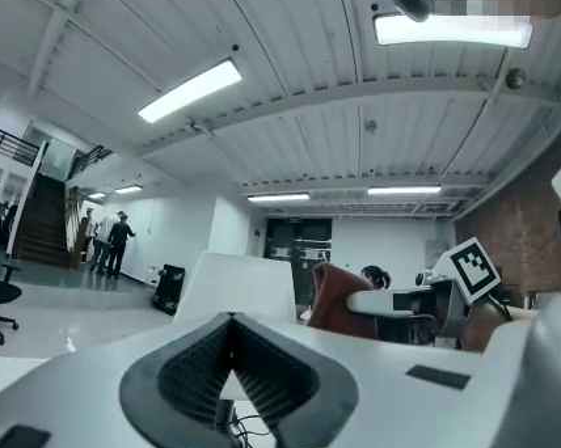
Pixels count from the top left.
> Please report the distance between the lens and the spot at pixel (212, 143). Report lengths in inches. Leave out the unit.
105.4
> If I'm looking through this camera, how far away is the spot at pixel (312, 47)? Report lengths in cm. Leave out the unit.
137.8
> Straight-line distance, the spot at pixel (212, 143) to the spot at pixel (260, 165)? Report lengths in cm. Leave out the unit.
97.3
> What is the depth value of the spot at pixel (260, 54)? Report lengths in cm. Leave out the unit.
142.9
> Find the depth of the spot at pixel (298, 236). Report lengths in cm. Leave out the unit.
484.7
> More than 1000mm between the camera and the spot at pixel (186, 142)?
Yes.
